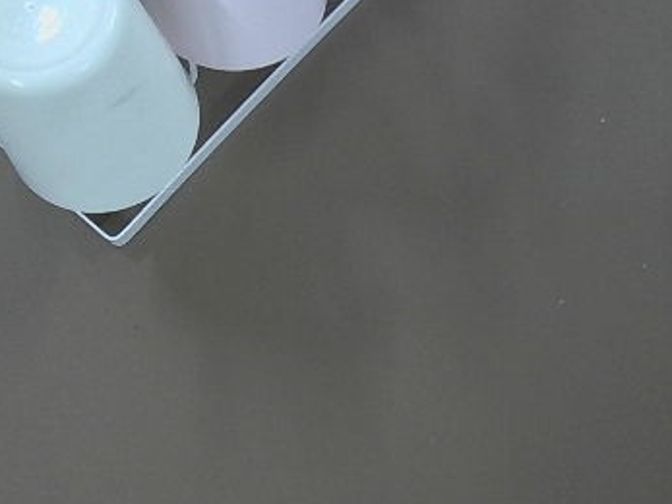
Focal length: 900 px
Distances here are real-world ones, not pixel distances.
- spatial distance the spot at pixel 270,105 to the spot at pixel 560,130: 14.5 centimeters
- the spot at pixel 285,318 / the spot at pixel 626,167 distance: 18.5 centimeters
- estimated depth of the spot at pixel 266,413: 41.8 centimeters
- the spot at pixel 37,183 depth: 34.5 centimeters
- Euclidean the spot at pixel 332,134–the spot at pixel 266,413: 13.9 centimeters
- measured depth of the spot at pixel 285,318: 42.6 centimeters
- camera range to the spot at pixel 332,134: 44.4 centimeters
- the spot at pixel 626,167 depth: 44.7 centimeters
